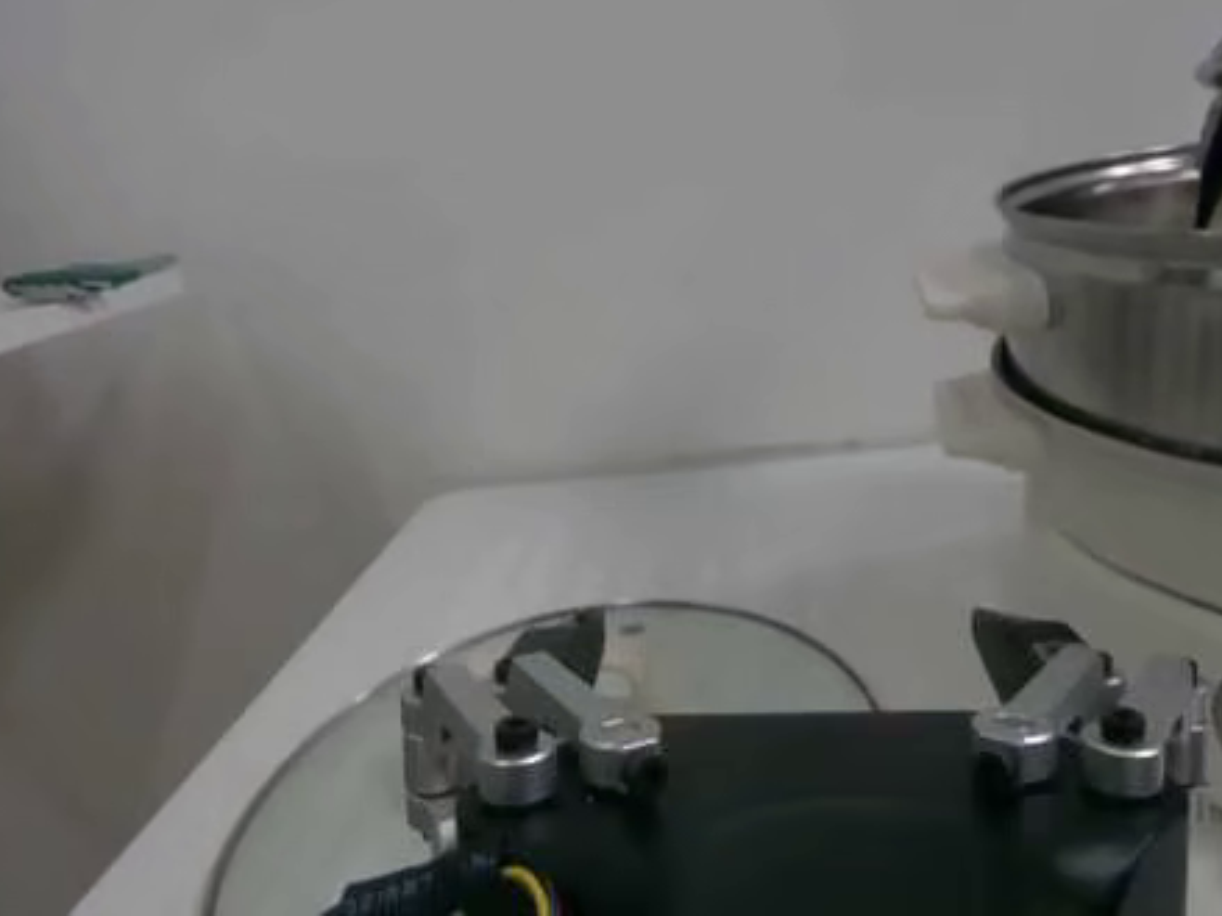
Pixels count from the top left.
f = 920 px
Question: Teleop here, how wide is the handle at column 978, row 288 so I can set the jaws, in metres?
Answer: 0.047m.

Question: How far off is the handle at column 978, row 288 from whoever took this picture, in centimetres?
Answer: 34.0cm.

